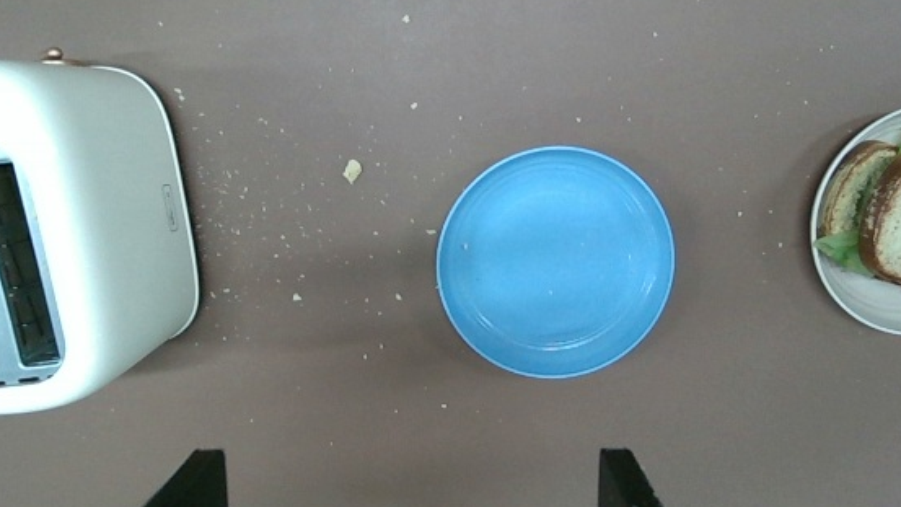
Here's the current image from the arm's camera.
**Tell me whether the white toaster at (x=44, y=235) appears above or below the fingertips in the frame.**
Above.

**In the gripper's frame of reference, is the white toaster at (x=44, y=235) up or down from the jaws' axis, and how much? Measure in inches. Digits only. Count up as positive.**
1.4

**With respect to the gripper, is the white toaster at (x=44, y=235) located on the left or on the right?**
left

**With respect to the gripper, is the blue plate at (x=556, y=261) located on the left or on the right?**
right

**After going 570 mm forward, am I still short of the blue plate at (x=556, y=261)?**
No.

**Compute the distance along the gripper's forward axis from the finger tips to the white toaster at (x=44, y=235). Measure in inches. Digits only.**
8.5

